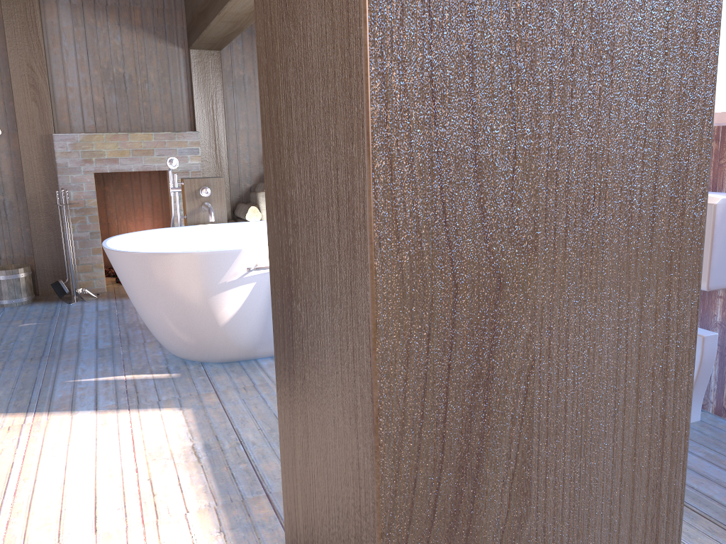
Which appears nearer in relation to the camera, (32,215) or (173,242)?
(173,242)

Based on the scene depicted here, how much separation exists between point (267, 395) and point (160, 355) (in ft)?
3.12

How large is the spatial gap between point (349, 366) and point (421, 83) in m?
0.18

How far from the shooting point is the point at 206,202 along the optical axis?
417cm

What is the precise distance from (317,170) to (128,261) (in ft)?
9.51

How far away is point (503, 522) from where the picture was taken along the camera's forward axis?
418 mm

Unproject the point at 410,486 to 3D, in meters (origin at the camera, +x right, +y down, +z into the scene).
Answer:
(0.03, 0.13, 0.39)

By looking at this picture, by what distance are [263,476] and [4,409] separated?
1441 millimetres

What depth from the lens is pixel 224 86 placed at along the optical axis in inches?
218

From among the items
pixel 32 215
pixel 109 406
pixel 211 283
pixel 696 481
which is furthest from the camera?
pixel 32 215

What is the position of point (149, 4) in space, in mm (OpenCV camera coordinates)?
(-1770, -2217, 5207)

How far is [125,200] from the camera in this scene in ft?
21.3

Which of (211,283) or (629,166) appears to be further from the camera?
(211,283)

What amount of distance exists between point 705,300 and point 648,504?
95.6 inches

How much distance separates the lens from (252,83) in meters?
5.64

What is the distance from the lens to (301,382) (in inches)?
20.4

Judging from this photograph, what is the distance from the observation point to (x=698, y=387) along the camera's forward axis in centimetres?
247

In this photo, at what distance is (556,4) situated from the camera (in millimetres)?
366

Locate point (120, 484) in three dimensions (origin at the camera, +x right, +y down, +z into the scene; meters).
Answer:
(-0.84, 0.74, 2.17)

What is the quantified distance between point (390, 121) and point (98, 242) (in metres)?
5.30

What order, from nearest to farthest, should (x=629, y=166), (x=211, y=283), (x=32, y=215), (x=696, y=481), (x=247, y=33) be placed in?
1. (x=629, y=166)
2. (x=696, y=481)
3. (x=211, y=283)
4. (x=32, y=215)
5. (x=247, y=33)

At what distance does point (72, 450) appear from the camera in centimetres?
243
